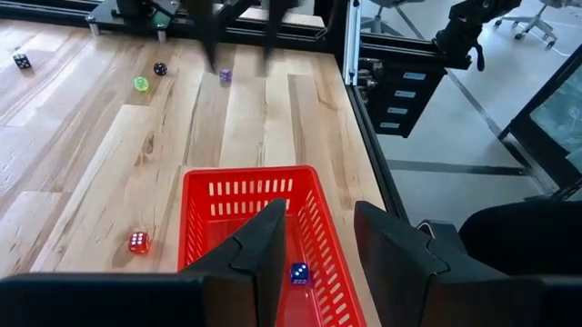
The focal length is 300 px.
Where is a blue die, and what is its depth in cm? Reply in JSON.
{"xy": [299, 273], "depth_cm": 24.3}
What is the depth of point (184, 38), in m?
0.526
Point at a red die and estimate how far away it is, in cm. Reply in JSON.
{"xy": [139, 242], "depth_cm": 24.4}
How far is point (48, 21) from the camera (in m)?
0.493
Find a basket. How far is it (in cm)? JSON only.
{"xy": [255, 194], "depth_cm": 27.4}
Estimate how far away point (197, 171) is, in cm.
24.7
